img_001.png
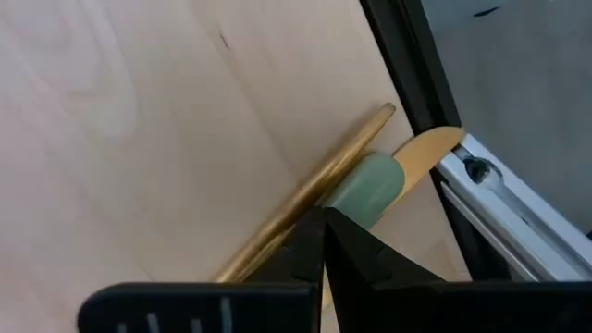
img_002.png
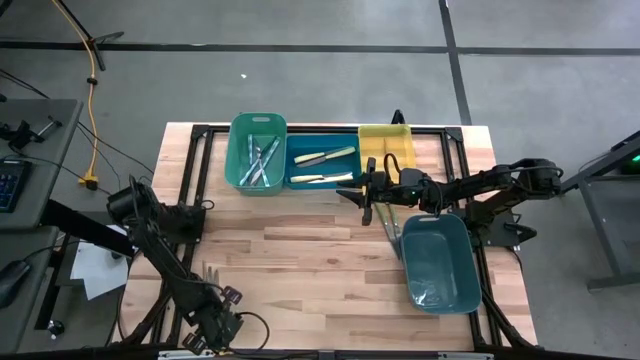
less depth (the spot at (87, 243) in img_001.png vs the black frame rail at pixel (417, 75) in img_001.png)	spot at (87, 243) in img_001.png
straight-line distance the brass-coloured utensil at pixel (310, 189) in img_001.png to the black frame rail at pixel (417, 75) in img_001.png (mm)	63
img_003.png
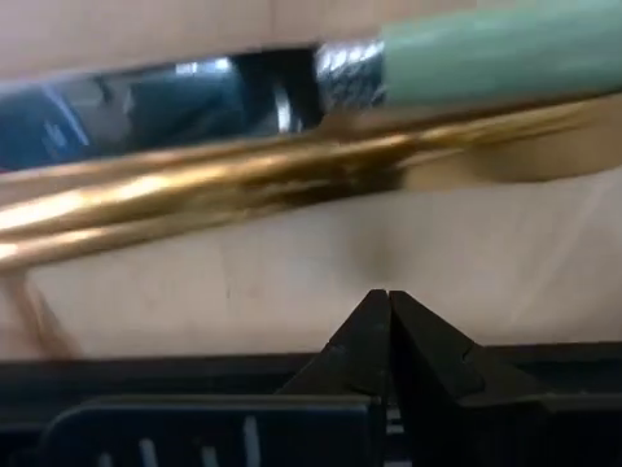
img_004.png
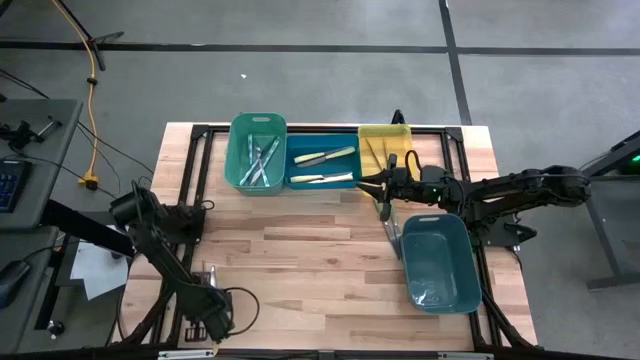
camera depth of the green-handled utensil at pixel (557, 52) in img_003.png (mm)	67
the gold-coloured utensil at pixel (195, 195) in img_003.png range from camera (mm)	87
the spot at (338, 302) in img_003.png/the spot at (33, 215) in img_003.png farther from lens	spot at (338, 302) in img_003.png
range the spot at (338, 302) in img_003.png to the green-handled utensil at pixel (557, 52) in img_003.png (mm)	76
